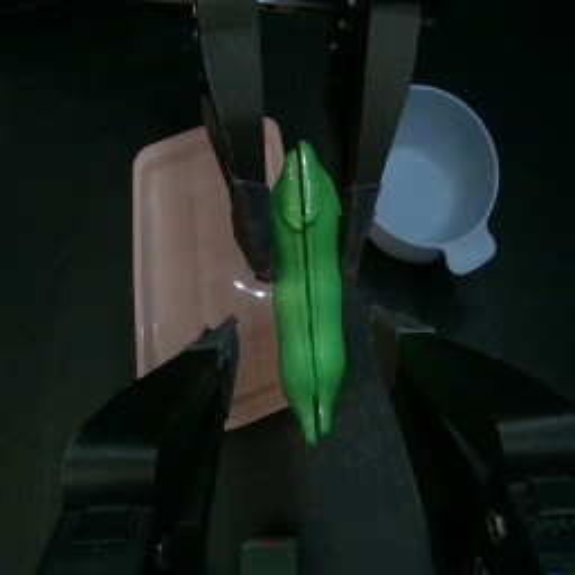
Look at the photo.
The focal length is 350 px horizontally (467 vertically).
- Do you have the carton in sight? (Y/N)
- N.
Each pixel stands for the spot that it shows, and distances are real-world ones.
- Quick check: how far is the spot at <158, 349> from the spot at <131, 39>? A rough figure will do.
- 38 cm.
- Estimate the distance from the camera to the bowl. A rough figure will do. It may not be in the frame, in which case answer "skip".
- 37 cm.
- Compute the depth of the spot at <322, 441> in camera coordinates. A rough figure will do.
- 31 cm.
